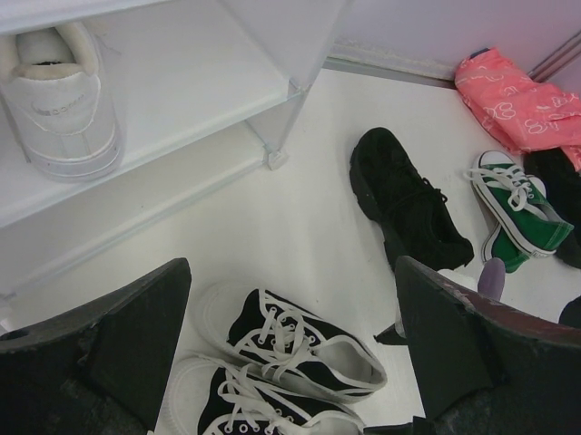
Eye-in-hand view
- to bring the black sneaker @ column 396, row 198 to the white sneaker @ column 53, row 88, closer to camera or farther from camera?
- closer
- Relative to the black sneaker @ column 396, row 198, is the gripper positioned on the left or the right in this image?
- left
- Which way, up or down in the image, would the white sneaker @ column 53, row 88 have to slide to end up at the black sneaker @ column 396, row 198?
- down
